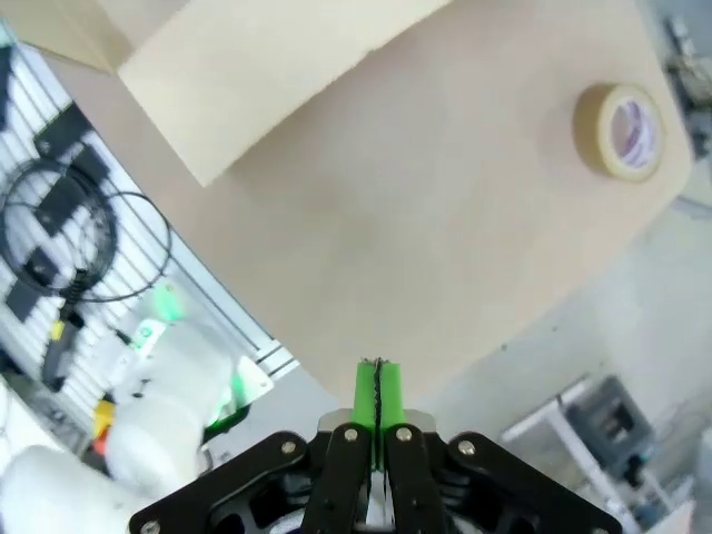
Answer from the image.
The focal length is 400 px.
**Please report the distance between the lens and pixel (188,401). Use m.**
0.447 meters

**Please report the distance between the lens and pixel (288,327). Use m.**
0.440 meters

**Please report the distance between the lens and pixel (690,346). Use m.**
1.777 meters

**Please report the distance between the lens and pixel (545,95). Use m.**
0.376 meters

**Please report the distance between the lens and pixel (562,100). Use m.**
0.380 meters

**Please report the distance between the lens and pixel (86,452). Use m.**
0.621 meters

